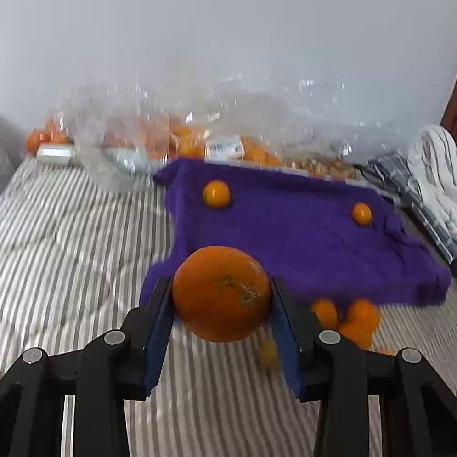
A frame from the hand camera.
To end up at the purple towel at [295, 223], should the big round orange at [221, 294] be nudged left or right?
right
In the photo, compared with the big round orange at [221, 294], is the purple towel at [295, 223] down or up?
up
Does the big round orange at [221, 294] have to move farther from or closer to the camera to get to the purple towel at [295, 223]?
farther
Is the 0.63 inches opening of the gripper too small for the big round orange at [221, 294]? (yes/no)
yes
